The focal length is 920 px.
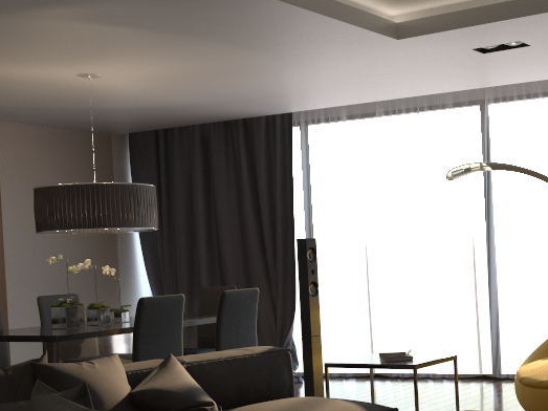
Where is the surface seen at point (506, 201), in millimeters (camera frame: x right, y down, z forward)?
(2024, -45, 7926)

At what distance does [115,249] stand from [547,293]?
176 inches

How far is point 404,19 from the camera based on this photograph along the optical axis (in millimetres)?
5980

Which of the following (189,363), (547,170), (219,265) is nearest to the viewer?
(189,363)

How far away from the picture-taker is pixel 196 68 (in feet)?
22.0

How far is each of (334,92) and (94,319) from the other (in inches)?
103

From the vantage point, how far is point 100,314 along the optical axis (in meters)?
6.72

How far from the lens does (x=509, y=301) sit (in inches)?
311

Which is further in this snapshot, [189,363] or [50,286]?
[50,286]

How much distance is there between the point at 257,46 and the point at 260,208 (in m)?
3.27

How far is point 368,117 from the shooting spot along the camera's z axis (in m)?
8.71

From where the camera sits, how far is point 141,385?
14.2ft

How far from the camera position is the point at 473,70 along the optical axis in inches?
269

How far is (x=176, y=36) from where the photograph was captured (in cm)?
576

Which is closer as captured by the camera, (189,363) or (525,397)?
(189,363)

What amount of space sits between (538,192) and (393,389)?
6.90 ft

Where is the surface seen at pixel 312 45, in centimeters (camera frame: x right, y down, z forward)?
(26, -101, 601)

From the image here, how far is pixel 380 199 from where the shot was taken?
8.55 m

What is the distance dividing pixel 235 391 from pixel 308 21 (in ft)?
6.99

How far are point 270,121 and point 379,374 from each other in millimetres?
2656

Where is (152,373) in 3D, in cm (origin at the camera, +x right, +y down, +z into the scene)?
(-56, 79, 447)

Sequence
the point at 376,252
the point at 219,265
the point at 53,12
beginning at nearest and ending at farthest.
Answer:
the point at 53,12 < the point at 376,252 < the point at 219,265

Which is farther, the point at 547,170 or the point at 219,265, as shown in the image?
the point at 219,265
